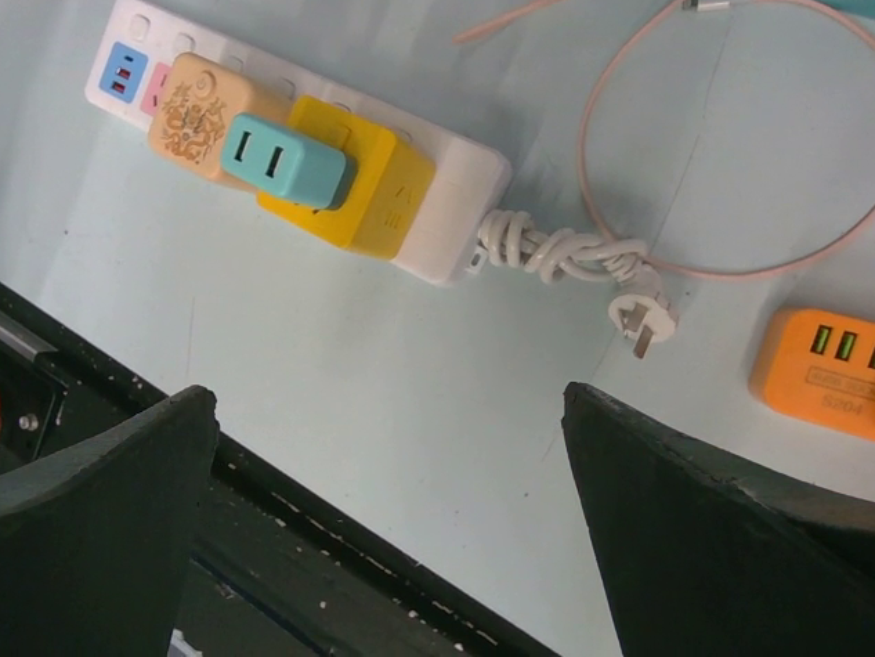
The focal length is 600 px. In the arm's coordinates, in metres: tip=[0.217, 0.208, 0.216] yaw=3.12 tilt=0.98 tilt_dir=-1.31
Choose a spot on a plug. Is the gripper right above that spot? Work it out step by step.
Plug: at (643, 318)
Where the gripper would land: (528, 371)
Gap right in the image ≈ 0.060 m
Gap up in the image ≈ 0.027 m
Image right, in the arm's axes = (cos(yaw), sin(yaw)) = (cos(3.12), sin(3.12)) = (-1.000, 0.022)
Image up, in the arm's axes = (-sin(yaw), cos(yaw)) = (-0.022, -1.000)
Move = gap right × image right + gap up × image up = 0.060 × (-1.000, 0.022) + 0.027 × (-0.022, -1.000) = (-0.061, -0.026) m
Goal = tip + move = (0.217, 0.208) + (-0.061, -0.026) = (0.156, 0.182) m
Length of the move = √((-0.061)² + (-0.026)²) = 0.066 m
Lined up (within 0.02 m)? 0.066 ≥ 0.02, so no
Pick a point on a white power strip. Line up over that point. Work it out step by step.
White power strip: at (155, 35)
Where the gripper would land: (528, 371)
Gap right in the image ≈ -0.234 m
Gap up in the image ≈ 0.222 m
Image right, in the arm's axes = (cos(yaw), sin(yaw)) = (cos(3.12), sin(3.12)) = (-1.000, 0.022)
Image up, in the arm's axes = (-sin(yaw), cos(yaw)) = (-0.022, -1.000)
Move = gap right × image right + gap up × image up = -0.234 × (-1.000, 0.022) + 0.222 × (-0.022, -1.000) = (0.229, -0.227) m
Goal = tip + move = (0.217, 0.208) + (0.229, -0.227) = (0.446, -0.019) m
Length of the move = √(0.229² + (-0.227)²) = 0.322 m
Lined up to begin with (within 0.02 m)? 0.322 ≥ 0.02, so no
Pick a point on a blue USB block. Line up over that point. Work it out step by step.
Blue USB block: at (297, 169)
Where the gripper would land: (528, 371)
Gap right in the image ≈ -0.065 m
Gap up in the image ≈ 0.084 m
Image right, in the arm's axes = (cos(yaw), sin(yaw)) = (cos(3.12), sin(3.12)) = (-1.000, 0.022)
Image up, in the arm's axes = (-sin(yaw), cos(yaw)) = (-0.022, -1.000)
Move = gap right × image right + gap up × image up = -0.065 × (-1.000, 0.022) + 0.084 × (-0.022, -1.000) = (0.063, -0.085) m
Goal = tip + move = (0.217, 0.208) + (0.063, -0.085) = (0.280, 0.123) m
Length of the move = √(0.063² + (-0.085)²) = 0.106 m
Lined up to begin with (within 0.02 m)? 0.106 ≥ 0.02, so no
